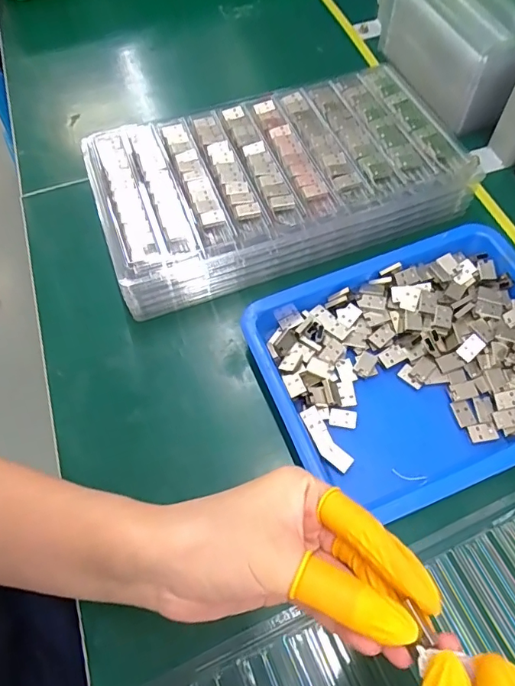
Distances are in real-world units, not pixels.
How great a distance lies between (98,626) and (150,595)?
88 mm

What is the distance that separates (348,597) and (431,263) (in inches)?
10.33

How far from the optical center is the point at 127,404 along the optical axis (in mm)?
351

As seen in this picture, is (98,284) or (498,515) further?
(98,284)

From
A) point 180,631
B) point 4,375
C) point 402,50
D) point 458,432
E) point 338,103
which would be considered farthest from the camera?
point 4,375

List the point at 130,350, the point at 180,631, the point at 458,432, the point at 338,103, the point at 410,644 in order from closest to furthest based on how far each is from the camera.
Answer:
the point at 410,644, the point at 180,631, the point at 458,432, the point at 130,350, the point at 338,103

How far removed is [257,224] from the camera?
0.370m

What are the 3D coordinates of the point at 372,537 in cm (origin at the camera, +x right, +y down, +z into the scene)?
(5.1, 8.6, 21.1)

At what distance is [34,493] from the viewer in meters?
0.270

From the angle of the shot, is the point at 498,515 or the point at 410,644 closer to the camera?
the point at 410,644

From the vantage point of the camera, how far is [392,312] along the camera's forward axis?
0.355m

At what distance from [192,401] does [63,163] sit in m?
0.316

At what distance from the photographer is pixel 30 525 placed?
247 millimetres

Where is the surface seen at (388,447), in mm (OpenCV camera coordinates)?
(88, 70, 322)

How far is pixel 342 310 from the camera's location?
358mm

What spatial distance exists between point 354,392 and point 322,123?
0.238m

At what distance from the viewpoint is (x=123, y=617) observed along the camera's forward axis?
28.2cm

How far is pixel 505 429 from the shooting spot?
1.039 ft

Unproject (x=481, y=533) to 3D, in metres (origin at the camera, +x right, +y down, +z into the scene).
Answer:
(0.137, 0.116, 0.291)

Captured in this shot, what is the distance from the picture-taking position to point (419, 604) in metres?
0.191

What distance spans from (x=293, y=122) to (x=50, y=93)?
32.8 cm

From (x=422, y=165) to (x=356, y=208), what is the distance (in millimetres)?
72

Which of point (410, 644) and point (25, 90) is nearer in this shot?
point (410, 644)
